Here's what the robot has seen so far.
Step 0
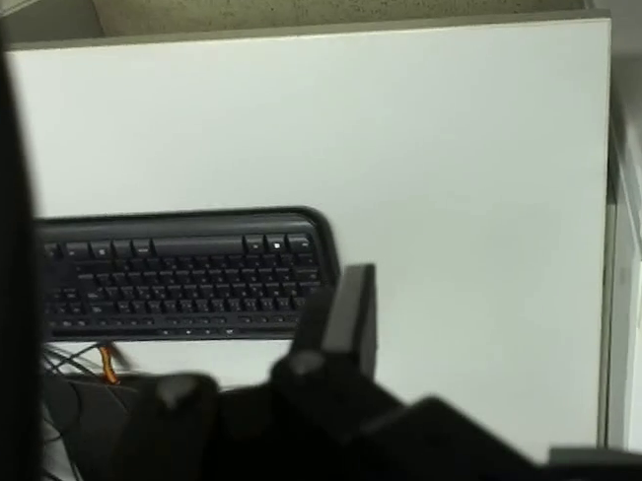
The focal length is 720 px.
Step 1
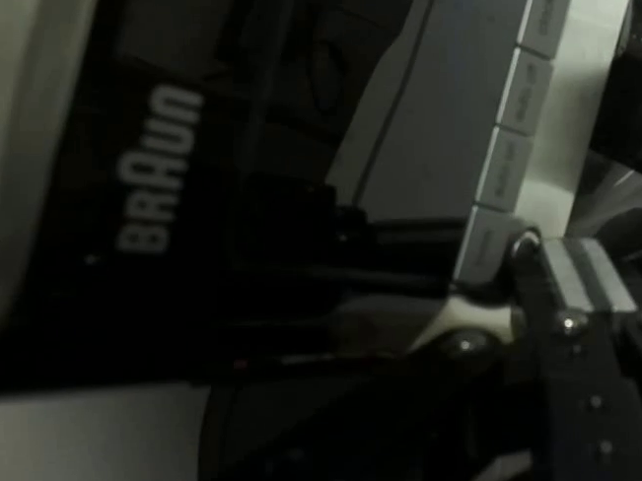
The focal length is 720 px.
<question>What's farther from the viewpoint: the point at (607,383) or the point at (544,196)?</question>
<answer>The point at (544,196).</answer>
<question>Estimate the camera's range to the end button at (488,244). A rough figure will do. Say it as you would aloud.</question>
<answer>Sixteen centimetres.</answer>
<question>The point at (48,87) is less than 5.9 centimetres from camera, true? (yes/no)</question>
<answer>No.</answer>
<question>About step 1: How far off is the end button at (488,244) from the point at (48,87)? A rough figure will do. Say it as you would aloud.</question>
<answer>Nine centimetres.</answer>
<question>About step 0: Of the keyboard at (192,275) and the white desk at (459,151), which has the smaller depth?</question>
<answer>The white desk.</answer>
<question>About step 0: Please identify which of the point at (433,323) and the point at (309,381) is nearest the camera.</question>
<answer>The point at (309,381).</answer>
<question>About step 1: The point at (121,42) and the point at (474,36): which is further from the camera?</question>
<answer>The point at (474,36).</answer>
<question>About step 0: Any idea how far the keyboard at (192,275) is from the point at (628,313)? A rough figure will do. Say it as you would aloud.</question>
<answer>Forty-seven centimetres.</answer>
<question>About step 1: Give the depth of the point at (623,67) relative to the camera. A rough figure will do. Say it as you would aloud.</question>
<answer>Twenty centimetres.</answer>
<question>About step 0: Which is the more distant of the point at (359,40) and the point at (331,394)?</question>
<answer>The point at (359,40).</answer>
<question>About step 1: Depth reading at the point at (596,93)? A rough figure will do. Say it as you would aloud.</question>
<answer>Seventeen centimetres.</answer>
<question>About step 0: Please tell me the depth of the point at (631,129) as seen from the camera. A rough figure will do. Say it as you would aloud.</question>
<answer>Sixty-four centimetres.</answer>
